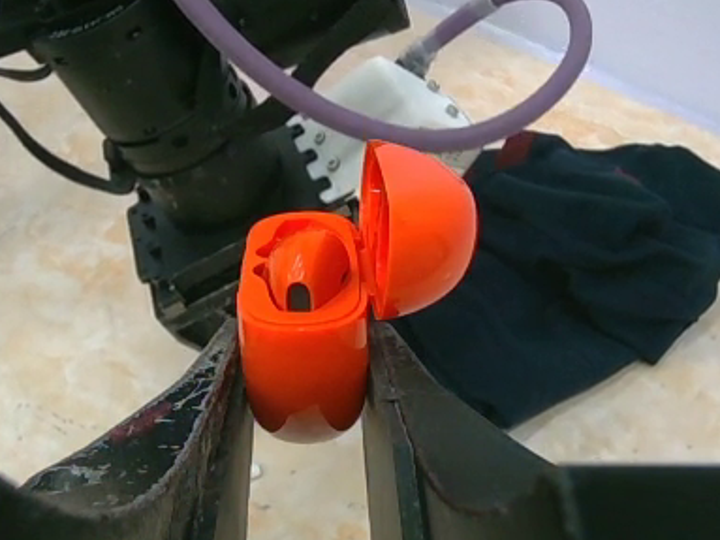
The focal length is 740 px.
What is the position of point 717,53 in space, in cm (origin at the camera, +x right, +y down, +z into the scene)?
(30.7, -18.6, 63.0)

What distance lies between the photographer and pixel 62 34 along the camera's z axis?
8.83 inches

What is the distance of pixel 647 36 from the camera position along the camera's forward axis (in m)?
0.670

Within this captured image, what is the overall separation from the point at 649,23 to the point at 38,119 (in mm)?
543

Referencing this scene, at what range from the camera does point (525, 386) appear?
368mm

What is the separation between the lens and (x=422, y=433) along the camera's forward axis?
0.296 feet

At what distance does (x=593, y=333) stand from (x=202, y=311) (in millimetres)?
219

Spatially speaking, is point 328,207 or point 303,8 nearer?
point 303,8

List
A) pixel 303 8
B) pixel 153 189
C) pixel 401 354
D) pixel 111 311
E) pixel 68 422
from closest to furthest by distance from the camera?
pixel 401 354 → pixel 303 8 → pixel 153 189 → pixel 68 422 → pixel 111 311

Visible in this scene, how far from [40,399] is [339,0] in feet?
0.875

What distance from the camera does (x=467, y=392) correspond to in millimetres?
372

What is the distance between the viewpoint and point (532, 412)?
0.371 m

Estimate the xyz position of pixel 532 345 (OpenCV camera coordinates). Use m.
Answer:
(0.090, 0.039, 0.389)

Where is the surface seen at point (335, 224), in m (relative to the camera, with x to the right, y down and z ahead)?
(-0.005, -0.008, 0.135)

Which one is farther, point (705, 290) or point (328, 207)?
point (705, 290)

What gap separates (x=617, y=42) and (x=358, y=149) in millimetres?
487

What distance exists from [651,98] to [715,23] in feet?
0.277

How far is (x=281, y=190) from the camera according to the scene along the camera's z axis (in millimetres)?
304

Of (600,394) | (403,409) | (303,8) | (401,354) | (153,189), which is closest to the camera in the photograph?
(403,409)

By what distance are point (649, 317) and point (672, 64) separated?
0.352 metres

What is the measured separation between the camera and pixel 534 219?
40.4 cm

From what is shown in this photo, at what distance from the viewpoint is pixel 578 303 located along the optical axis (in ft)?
1.342

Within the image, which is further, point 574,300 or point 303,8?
point 574,300
